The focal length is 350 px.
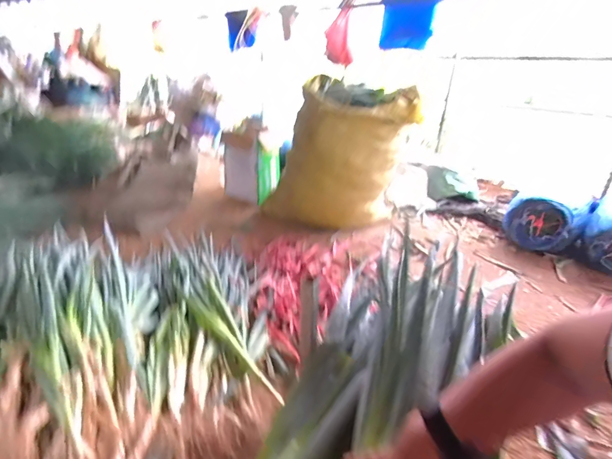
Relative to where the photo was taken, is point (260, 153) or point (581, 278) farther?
point (260, 153)

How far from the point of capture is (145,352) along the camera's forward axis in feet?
2.838

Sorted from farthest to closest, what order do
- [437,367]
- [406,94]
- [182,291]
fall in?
1. [406,94]
2. [182,291]
3. [437,367]

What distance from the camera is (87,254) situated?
1.078m

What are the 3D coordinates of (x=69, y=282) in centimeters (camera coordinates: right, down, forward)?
(-61.2, 13.7, 89.7)

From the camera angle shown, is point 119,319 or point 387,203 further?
point 387,203

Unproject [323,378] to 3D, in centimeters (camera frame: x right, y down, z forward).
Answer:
(3.1, 27.1, 63.0)

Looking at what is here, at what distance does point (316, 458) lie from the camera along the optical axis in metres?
0.518

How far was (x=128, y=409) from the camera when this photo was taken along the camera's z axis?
693mm

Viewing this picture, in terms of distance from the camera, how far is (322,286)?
4.361 feet

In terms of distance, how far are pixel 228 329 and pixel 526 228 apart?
1363mm

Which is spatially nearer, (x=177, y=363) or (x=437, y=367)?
(x=437, y=367)

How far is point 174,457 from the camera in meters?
0.658

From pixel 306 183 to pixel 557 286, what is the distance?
1164mm

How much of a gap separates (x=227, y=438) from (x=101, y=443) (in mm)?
259

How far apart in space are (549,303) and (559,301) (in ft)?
0.142

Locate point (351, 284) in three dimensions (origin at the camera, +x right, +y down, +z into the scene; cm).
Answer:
(10.4, 12.6, 79.4)

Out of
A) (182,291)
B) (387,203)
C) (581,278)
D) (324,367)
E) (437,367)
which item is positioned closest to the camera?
(437,367)

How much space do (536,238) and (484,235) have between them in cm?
22.7

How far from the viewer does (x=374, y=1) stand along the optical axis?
2469 mm

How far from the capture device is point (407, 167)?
7.048ft

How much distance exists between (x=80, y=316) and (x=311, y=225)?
1268 millimetres

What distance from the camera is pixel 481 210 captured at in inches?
76.00
